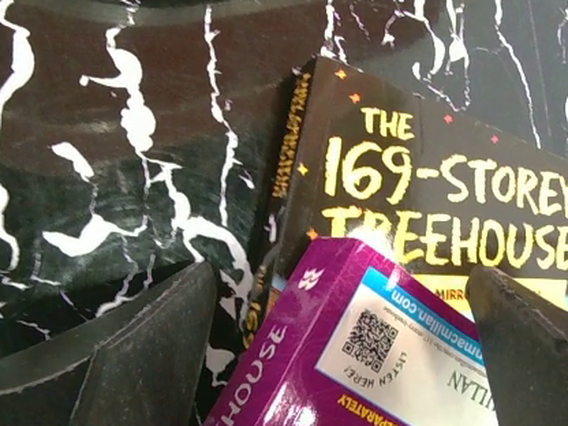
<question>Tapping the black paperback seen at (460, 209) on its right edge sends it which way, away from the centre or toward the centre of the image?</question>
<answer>toward the centre</answer>
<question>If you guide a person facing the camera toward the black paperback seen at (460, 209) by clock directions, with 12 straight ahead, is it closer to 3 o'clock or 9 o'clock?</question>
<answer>9 o'clock</answer>
